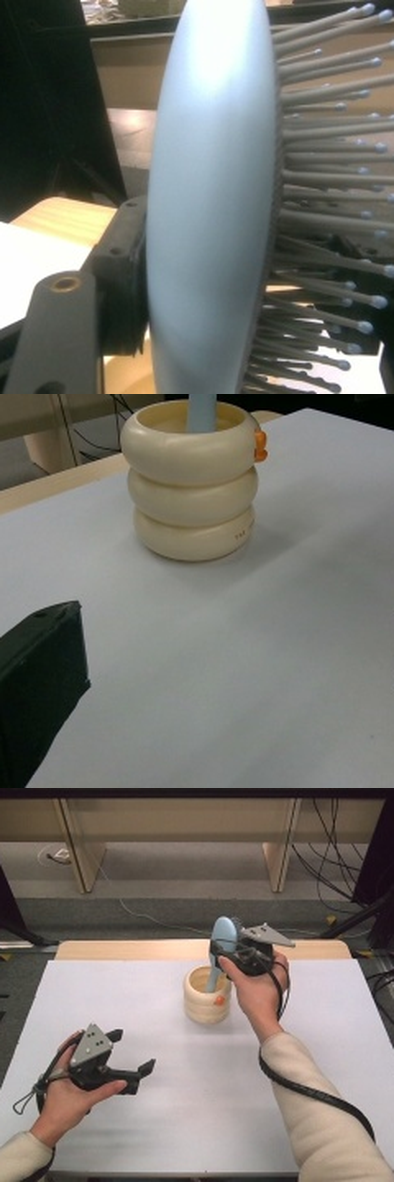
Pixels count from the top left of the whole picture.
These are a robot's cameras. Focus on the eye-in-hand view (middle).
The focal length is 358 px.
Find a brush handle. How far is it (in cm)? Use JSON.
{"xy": [202, 411], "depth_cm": 25.1}
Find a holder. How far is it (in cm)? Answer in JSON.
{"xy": [193, 485], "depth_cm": 24.3}
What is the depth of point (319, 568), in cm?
28.8
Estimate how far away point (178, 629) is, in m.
0.24
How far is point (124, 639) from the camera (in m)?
0.23
